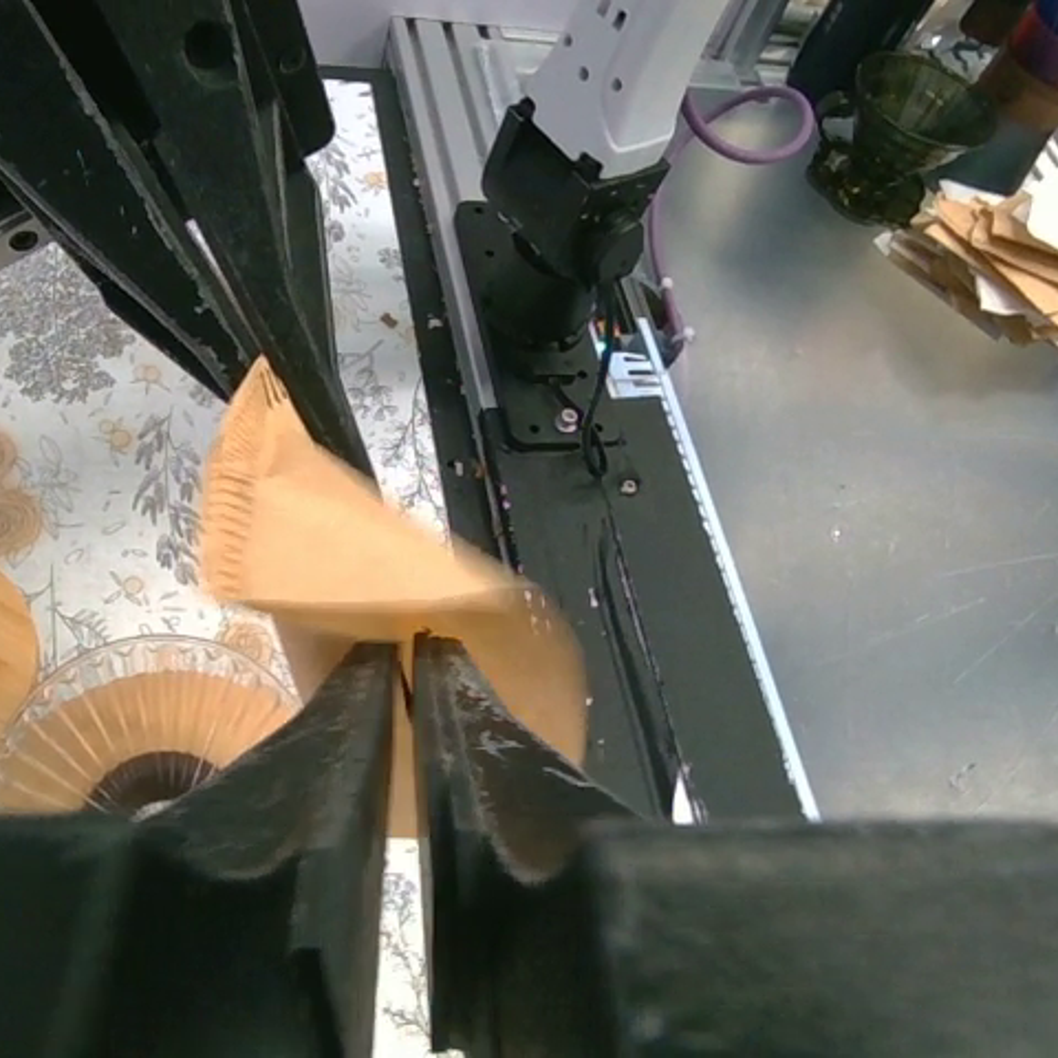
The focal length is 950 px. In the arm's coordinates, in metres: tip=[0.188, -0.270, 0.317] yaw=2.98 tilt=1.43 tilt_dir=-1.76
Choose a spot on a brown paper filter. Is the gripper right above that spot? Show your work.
Brown paper filter: at (316, 556)
Where the gripper would land: (400, 658)
Error right in the image ≈ -0.015 m
Error up in the image ≈ 0.009 m
Image right, in the arm's axes = (cos(yaw), sin(yaw)) = (cos(2.98), sin(2.98)) = (-0.987, 0.161)
Image up, in the arm's axes = (-sin(yaw), cos(yaw)) = (-0.161, -0.987)
Move = error right * image right + error up * image up = -0.015 * (-0.987, 0.161) + 0.009 * (-0.161, -0.987) = (0.013, -0.011) m
Goal = tip + move = (0.188, -0.270) + (0.013, -0.011) = (0.201, -0.281) m
Distance to move = sqrt(0.013^2 + (-0.011)^2) = 0.017 m
Lined up (within 0.02 m)? 0.017 < 0.02, so yes
